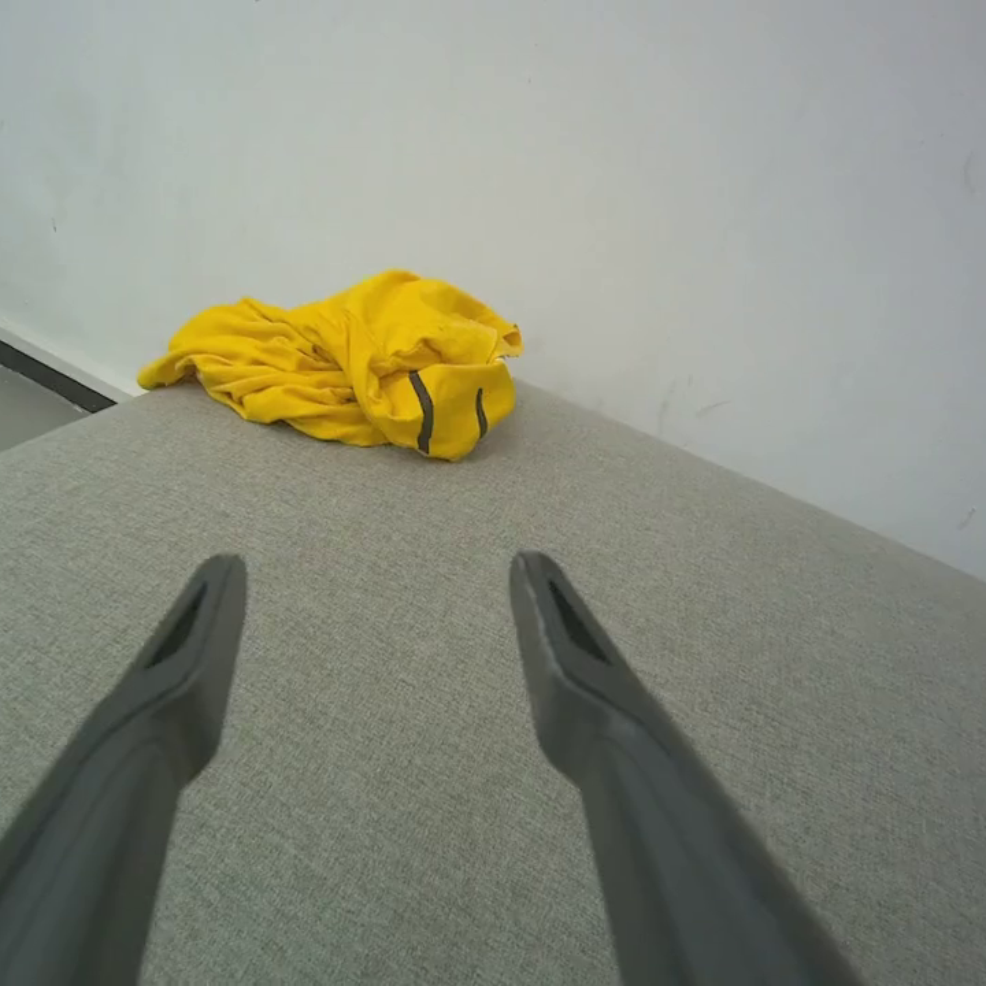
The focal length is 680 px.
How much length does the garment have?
8.3 in
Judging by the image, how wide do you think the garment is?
3.4 in
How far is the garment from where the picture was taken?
14.3 in
